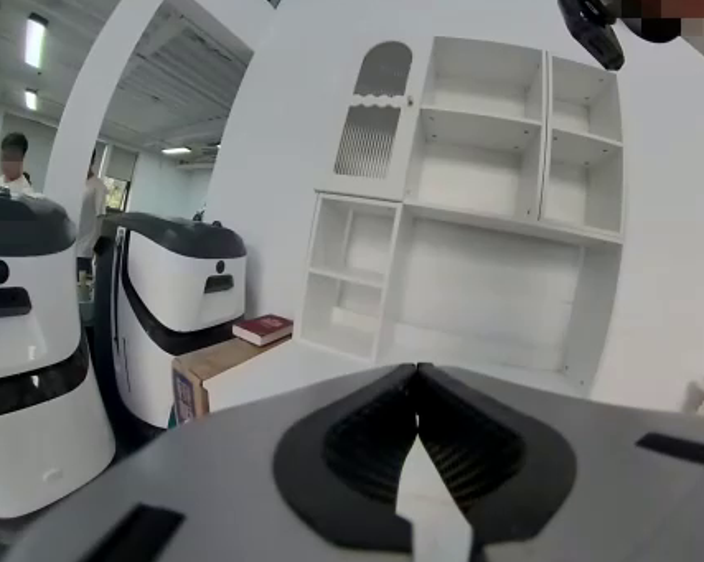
viewer distance to pixel (233,86) ... 225.8 cm
depth of pixel (596,381) ... 51.9 cm
dist pixel (233,86) to pixel (541,236) ... 326.1 cm
pixel (434,196) observed depth ... 87.1 cm
depth at pixel (193,332) ... 96.0 cm
front-most of pixel (215,281), pixel (541,236) ... pixel (541,236)
depth at pixel (213,332) ... 104.2 cm
